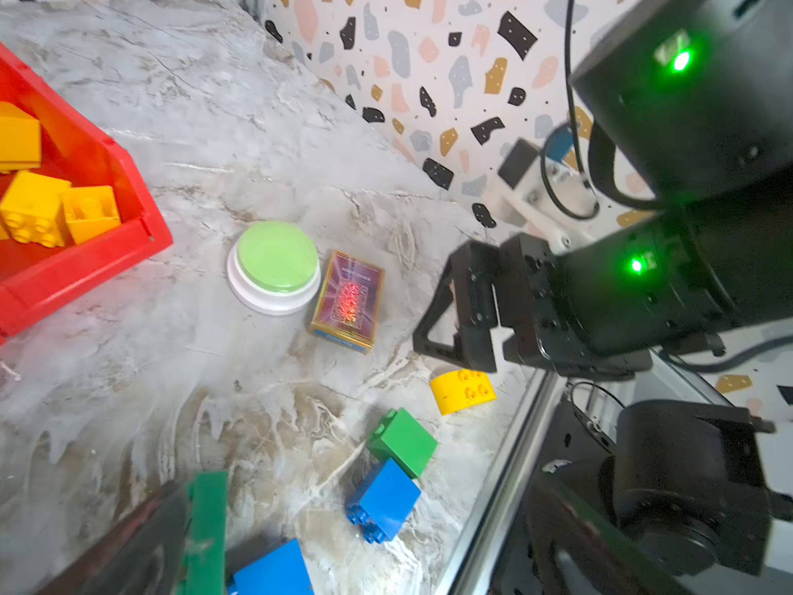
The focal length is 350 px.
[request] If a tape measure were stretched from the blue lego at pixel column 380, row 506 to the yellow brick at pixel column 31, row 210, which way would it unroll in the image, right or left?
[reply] Left
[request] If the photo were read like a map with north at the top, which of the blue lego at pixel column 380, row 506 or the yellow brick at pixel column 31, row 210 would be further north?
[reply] The yellow brick
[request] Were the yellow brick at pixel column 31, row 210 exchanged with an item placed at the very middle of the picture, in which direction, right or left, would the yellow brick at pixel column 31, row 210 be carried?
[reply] Right
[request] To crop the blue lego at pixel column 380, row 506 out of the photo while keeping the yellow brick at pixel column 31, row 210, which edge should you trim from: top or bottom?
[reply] Bottom
